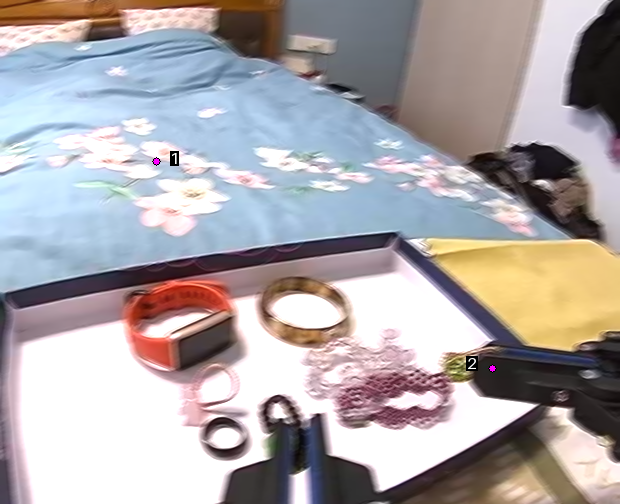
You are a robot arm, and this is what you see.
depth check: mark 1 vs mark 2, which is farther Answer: Mark 1 is more distant.
